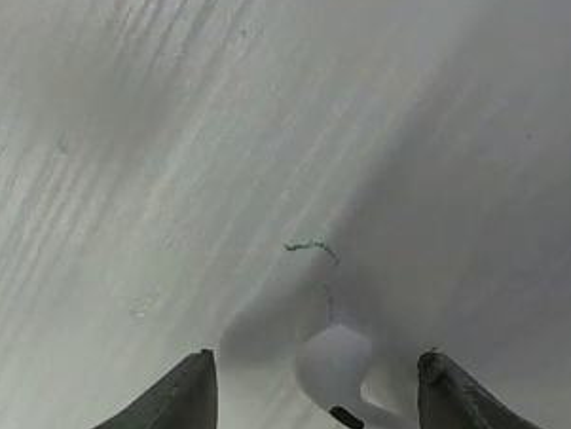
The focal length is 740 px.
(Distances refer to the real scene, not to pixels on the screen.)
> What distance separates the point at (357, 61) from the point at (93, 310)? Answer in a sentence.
My estimate is 7.5 centimetres.
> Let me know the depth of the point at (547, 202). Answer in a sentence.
I'd say 13.5 centimetres.
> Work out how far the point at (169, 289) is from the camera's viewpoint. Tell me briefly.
15.3 centimetres from the camera.
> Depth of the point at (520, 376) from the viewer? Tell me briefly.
Somewhere near 14.5 centimetres.
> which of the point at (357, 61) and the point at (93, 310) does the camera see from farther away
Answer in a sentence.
The farther one is the point at (93, 310).
